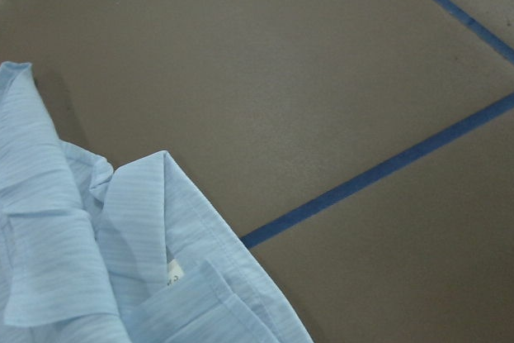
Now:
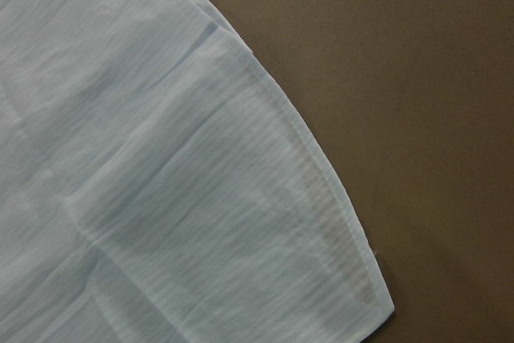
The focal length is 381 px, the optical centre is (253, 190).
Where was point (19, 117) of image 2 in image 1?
out of view
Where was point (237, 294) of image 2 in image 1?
out of view
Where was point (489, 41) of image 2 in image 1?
out of view
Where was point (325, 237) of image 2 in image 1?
out of view
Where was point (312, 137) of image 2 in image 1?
out of view
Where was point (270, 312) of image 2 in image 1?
out of view
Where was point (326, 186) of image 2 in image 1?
out of view
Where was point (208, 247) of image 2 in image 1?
out of view
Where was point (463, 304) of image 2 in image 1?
out of view
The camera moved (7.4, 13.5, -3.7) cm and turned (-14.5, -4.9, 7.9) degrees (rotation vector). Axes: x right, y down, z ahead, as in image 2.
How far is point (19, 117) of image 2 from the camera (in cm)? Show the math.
Match in image 1: out of view, so can't triangulate
Depth by eye ≈ 29.2 cm
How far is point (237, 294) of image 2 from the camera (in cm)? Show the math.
Match in image 1: out of view, so can't triangulate
Depth by eye ≈ 22.2 cm
